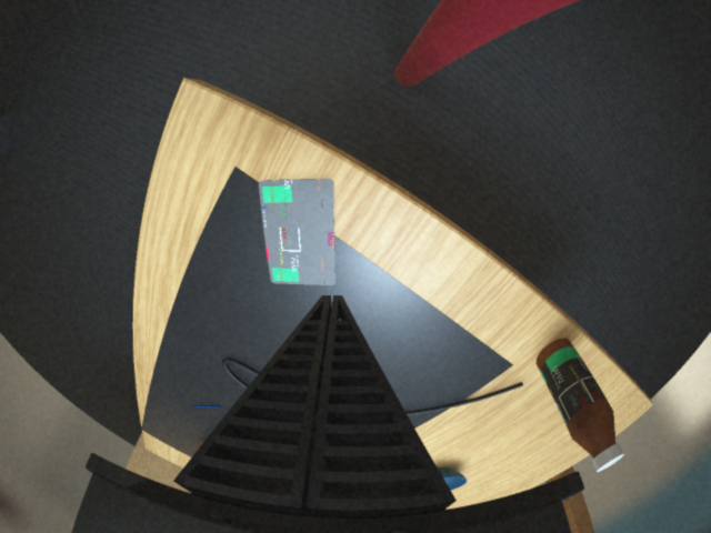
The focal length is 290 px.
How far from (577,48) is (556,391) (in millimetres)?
1262

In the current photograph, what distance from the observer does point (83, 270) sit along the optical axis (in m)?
1.228

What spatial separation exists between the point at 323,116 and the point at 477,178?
59.1cm

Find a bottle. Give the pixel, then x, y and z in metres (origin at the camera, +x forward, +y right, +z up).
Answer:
(580, 402), at (0.192, 0.215, -0.130)

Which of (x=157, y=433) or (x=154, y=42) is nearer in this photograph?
(x=157, y=433)

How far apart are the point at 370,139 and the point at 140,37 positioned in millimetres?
1088

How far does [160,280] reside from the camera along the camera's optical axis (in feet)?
0.780

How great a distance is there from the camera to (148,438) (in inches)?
18.44

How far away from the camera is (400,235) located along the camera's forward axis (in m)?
0.210

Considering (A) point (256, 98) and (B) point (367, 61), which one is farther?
(A) point (256, 98)

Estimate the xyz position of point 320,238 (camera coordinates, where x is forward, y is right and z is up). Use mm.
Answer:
(211, -26, 21)

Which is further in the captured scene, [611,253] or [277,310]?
[611,253]

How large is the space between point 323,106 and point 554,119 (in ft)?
2.872

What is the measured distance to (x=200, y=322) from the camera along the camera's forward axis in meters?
0.260

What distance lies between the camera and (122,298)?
4.297 ft

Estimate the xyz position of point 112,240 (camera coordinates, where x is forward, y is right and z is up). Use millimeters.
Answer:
(1123, -1274, 137)

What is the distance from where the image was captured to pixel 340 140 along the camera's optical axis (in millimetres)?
917

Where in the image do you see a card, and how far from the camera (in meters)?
(299, 230), 0.208 meters

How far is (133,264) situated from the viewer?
3.909 feet
